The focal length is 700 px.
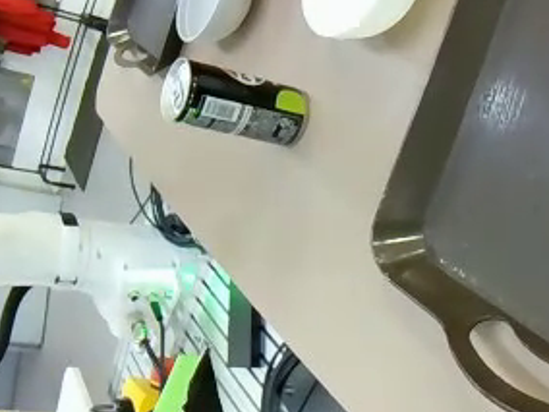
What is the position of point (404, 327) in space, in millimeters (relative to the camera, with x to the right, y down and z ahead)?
(85, 81, 454)

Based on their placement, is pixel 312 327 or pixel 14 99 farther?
pixel 14 99

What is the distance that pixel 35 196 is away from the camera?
4.735 m

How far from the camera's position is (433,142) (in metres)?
0.434

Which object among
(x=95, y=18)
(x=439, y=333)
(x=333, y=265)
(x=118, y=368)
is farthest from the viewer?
(x=95, y=18)

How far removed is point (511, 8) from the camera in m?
0.404

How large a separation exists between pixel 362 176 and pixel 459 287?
0.133m

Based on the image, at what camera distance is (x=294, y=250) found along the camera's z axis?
578 millimetres

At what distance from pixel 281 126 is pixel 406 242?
0.592 ft

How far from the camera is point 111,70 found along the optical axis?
3.765 feet

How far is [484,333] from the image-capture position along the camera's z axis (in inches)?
15.07

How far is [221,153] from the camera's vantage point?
2.376 ft

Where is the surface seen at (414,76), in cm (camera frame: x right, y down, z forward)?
(9.8, -9.1, 48.1)

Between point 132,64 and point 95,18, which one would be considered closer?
point 132,64

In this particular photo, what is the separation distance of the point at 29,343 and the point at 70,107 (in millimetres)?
1700

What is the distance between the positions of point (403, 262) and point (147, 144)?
1.813ft

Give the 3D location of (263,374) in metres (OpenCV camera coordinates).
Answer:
(-0.017, 0.210, 0.865)

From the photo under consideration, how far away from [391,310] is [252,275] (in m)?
0.193

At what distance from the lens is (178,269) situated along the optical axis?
3.512 feet

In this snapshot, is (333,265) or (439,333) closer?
(439,333)

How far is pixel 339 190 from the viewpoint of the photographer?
0.537m

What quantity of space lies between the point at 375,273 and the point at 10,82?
439.5 centimetres

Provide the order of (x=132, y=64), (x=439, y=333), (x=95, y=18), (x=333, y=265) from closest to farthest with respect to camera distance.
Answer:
(x=439, y=333) → (x=333, y=265) → (x=132, y=64) → (x=95, y=18)
